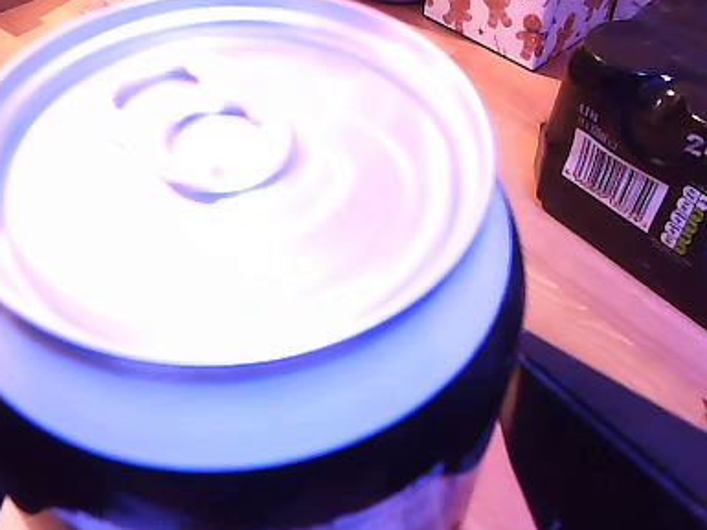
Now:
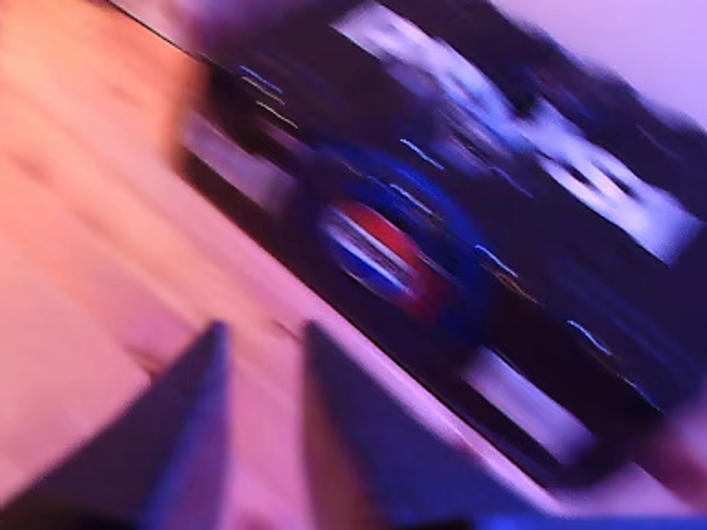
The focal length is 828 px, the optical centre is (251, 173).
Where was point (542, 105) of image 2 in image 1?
out of view
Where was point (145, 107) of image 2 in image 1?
[504, 138]
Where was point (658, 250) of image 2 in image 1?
out of view
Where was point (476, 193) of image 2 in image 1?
out of view
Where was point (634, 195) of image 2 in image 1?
out of view
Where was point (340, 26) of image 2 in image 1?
out of view
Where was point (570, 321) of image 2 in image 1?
out of view
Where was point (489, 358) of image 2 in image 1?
out of view
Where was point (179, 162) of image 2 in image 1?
[555, 197]
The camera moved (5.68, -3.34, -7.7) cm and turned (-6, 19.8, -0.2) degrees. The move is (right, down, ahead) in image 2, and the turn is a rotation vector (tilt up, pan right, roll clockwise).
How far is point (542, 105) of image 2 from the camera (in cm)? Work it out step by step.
Match in image 1: out of view, so can't triangulate
Estimated depth ≈ 59.4 cm
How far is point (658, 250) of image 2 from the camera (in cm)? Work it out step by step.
Match in image 1: out of view, so can't triangulate
Estimated depth ≈ 51.8 cm
